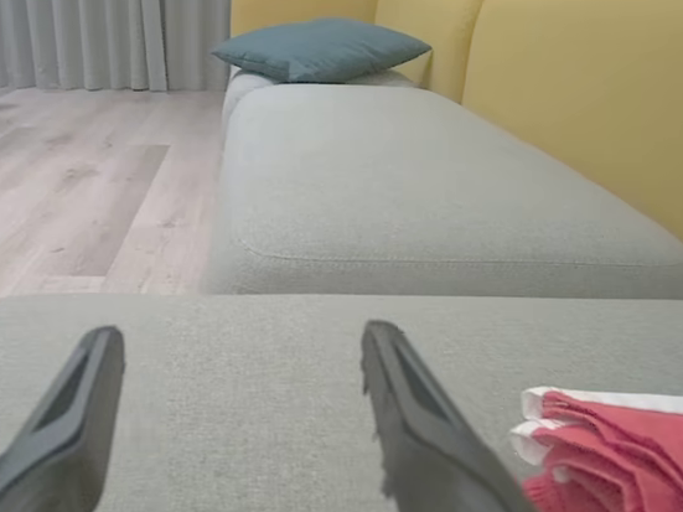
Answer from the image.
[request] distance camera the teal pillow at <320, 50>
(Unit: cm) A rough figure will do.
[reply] From where the picture was taken, the teal pillow at <320, 50> is about 171 cm away.
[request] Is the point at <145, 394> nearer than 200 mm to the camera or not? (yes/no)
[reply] no
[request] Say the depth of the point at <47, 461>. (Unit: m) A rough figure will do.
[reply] The point at <47, 461> lies at roughly 0.07 m from the camera.
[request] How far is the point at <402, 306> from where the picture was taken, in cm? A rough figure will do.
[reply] Measured from the camera, the point at <402, 306> is 49 cm away.
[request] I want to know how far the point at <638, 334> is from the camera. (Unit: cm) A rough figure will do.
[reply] The depth of the point at <638, 334> is 47 cm.
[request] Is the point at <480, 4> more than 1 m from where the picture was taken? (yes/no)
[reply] yes
